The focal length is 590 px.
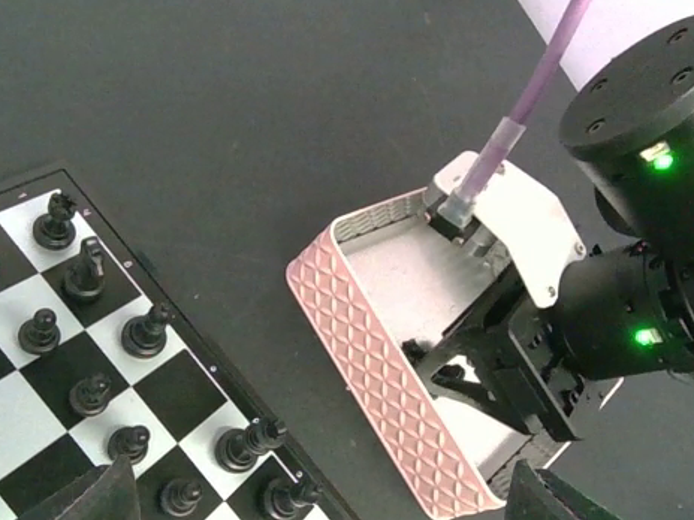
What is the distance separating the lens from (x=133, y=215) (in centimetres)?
30.3

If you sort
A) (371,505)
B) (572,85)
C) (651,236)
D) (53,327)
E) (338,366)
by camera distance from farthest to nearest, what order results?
(572,85) > (338,366) > (371,505) > (53,327) > (651,236)

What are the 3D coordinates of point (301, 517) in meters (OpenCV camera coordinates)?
(-0.020, 0.116, 0.256)

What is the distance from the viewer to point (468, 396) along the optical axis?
1.028 feet

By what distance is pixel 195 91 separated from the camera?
371 millimetres

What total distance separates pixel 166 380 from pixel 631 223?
19.5 centimetres

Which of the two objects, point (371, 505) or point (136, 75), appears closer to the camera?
point (371, 505)

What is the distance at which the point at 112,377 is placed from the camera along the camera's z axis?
0.791 feet

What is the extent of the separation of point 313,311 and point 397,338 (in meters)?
0.063

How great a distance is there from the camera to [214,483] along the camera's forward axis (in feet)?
0.794

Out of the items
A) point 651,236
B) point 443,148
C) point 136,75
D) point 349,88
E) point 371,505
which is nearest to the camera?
point 651,236

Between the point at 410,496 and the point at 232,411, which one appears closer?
the point at 232,411

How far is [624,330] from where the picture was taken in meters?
0.242

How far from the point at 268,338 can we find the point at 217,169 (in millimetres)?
109

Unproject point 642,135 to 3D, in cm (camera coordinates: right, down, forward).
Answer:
(8.7, -3.6, 17.8)

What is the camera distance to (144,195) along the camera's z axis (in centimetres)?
31.4

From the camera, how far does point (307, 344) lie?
32.5 cm

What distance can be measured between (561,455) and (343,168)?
0.810ft

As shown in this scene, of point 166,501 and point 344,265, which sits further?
point 344,265

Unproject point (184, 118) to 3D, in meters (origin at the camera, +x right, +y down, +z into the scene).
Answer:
(-0.098, -0.085, 0.356)

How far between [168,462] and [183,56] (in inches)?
10.29

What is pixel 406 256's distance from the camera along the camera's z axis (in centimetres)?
40.3

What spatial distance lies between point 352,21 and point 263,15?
0.095 meters
